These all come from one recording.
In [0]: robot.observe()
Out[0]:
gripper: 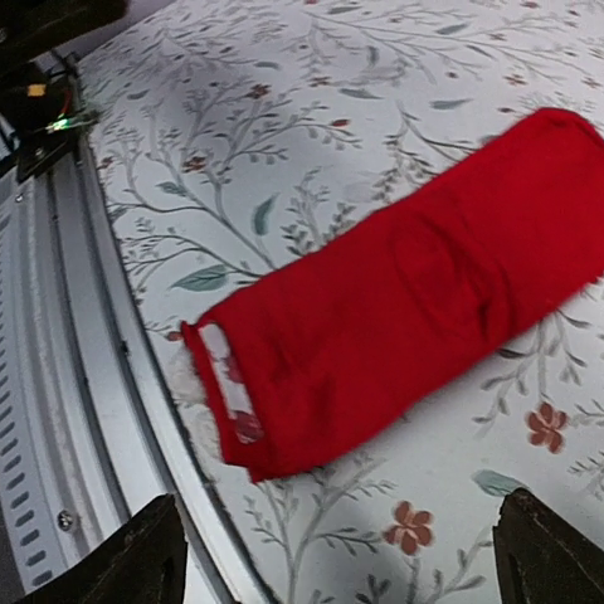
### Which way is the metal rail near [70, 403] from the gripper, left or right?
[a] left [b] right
a

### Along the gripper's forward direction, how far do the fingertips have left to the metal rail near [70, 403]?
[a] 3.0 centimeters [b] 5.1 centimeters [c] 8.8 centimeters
c

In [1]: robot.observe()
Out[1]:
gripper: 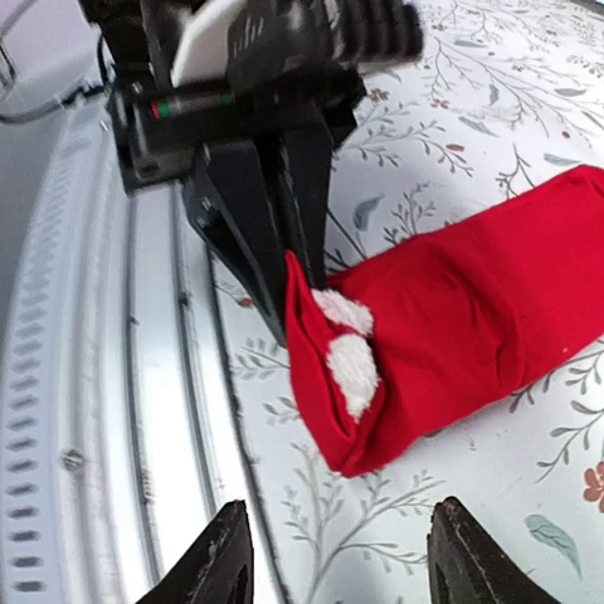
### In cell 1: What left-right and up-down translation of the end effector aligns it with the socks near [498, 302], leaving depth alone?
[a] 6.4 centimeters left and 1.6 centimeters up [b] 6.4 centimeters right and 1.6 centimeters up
b

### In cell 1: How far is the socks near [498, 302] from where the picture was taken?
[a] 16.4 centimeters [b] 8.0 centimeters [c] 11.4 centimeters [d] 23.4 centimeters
a

